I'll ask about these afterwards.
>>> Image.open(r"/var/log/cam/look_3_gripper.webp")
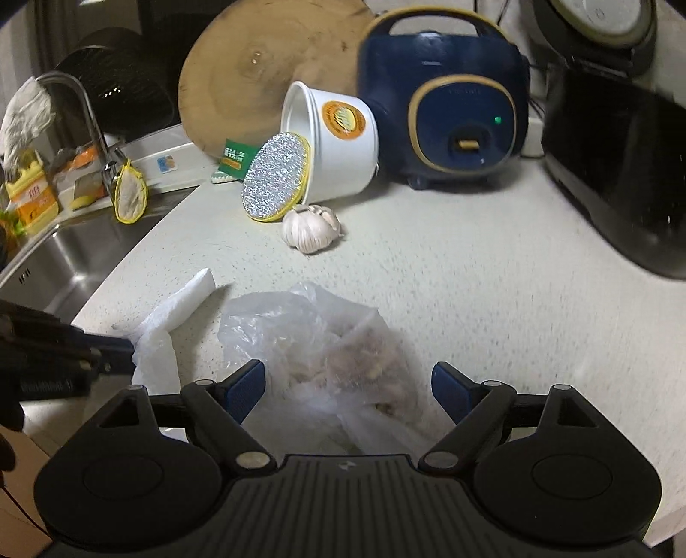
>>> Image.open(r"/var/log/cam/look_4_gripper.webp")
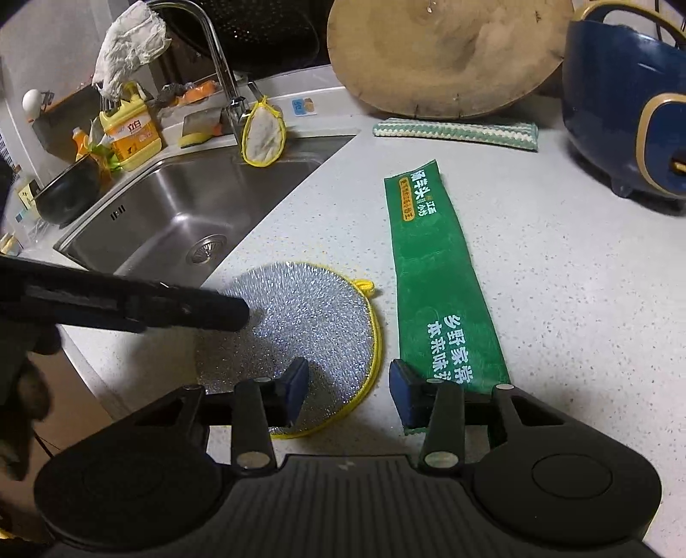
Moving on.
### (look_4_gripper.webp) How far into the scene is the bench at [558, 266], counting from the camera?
20.1 centimetres

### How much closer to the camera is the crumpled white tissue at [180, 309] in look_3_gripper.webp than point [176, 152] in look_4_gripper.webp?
50.2 centimetres

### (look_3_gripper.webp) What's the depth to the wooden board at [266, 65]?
41.5 centimetres

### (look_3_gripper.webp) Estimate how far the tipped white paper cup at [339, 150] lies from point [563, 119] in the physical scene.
27.9 centimetres

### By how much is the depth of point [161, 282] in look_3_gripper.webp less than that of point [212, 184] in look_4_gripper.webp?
41.0 centimetres

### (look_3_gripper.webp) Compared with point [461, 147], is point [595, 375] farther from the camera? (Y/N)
N

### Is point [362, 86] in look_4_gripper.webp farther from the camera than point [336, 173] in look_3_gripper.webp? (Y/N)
Y

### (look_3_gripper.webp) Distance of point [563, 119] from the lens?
28.3 centimetres

